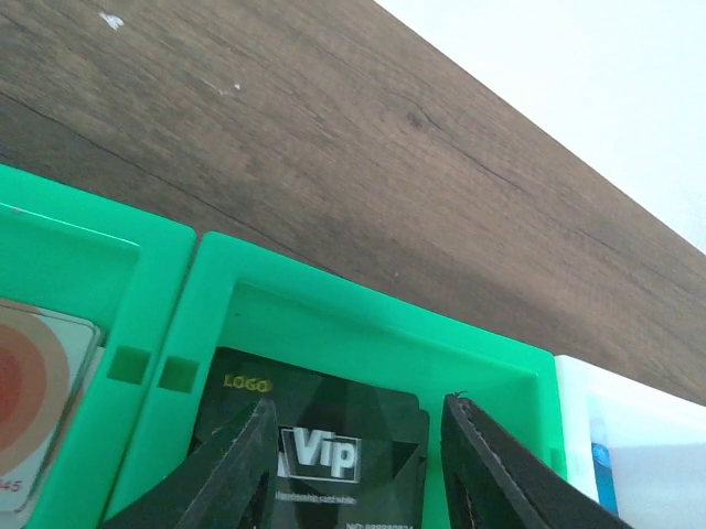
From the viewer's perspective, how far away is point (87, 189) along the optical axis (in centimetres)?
17.3

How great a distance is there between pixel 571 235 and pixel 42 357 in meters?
0.331

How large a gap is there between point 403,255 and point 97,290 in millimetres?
155

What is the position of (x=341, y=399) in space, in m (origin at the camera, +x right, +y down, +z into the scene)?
(-0.006, 0.049, 0.163)

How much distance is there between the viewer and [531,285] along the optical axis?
0.281 m

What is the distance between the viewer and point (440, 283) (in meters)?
0.244

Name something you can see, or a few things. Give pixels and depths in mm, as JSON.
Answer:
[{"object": "tray", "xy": [364, 314], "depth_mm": 118}]

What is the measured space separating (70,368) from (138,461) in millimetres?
75

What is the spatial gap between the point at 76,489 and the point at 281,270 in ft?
0.198

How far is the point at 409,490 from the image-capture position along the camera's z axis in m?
0.162

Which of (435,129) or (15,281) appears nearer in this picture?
(15,281)

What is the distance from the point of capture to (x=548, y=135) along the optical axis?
373mm

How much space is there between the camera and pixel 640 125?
1.135 feet

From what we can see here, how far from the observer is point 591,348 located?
28.6 cm

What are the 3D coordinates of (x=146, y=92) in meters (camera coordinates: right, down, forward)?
(-0.100, -0.083, 0.203)

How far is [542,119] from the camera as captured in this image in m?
0.365

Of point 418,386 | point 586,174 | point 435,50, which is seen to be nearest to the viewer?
point 418,386

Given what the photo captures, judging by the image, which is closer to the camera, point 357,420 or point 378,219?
point 357,420
